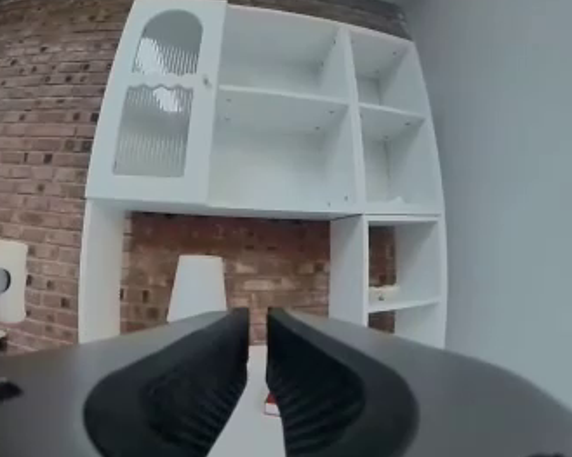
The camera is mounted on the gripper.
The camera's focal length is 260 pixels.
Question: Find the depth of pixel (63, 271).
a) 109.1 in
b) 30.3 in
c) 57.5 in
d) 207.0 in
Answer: b) 30.3 in

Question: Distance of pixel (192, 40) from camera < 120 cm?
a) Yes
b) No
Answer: a) Yes

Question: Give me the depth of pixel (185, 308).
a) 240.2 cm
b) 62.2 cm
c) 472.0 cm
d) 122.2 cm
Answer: b) 62.2 cm

